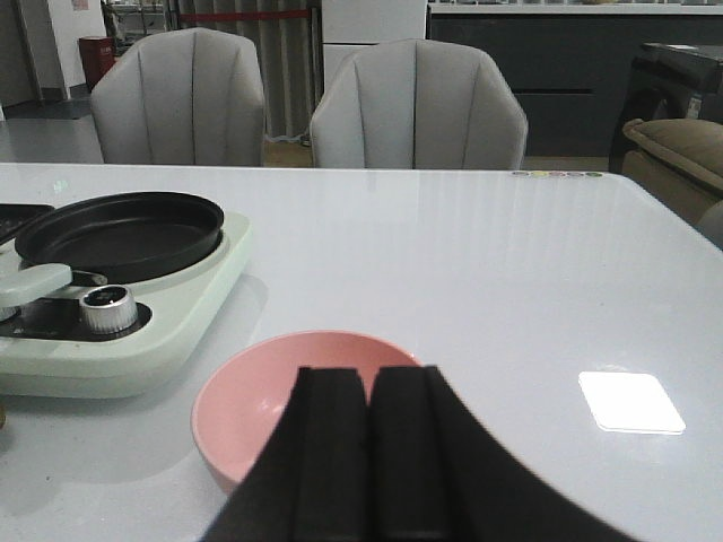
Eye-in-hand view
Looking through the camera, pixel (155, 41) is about 155.3 centimetres away.
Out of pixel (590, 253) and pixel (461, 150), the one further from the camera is pixel (461, 150).
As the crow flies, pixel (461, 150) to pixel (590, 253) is 71.3 centimetres.
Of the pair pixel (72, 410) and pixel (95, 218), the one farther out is pixel (95, 218).
